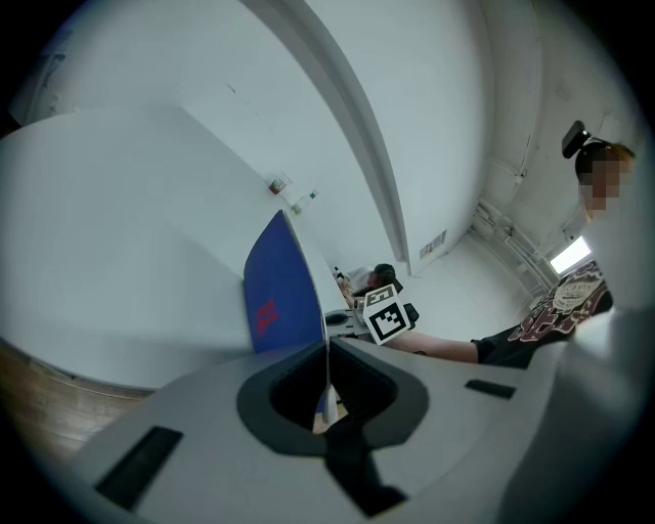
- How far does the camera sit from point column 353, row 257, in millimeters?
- 1823 millimeters
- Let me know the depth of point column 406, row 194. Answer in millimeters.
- 1202 millimeters
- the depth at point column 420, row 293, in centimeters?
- 277 centimeters
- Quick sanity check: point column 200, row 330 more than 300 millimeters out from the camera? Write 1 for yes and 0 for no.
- 0
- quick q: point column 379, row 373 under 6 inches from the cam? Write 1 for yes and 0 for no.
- 1
